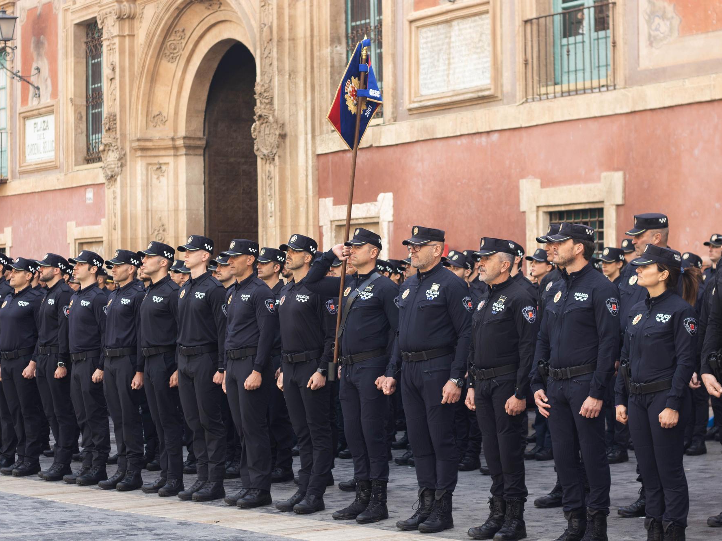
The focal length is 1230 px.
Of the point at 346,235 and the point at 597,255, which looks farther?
the point at 597,255

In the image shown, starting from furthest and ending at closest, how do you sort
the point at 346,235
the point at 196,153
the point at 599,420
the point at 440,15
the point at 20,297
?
the point at 196,153 > the point at 440,15 > the point at 20,297 > the point at 346,235 > the point at 599,420

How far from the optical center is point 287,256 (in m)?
10.0

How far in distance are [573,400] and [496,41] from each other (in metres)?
7.73

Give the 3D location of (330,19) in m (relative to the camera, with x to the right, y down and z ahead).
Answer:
(-0.43, -3.51, 17.15)

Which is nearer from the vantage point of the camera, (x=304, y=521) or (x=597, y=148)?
(x=304, y=521)

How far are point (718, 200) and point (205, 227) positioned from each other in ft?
37.4

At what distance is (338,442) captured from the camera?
12.7 metres

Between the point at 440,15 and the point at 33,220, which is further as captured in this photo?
the point at 33,220

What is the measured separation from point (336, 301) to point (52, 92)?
51.3 feet

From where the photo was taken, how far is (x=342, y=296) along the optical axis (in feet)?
31.6

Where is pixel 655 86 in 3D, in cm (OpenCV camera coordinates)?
(307, -193, 1278)

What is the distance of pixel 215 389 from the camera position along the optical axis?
10.2m

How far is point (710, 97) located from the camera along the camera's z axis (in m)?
12.2

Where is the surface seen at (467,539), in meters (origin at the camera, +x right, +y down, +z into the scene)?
(0.71, 1.80, 8.19)

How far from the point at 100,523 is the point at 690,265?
5456mm

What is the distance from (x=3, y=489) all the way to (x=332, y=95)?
8066mm

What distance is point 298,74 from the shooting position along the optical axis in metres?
17.5

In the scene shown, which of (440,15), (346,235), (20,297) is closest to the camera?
(346,235)

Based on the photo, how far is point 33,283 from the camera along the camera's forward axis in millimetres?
13832

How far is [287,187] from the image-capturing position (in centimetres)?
1765

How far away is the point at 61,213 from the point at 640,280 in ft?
58.1

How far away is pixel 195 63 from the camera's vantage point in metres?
20.9
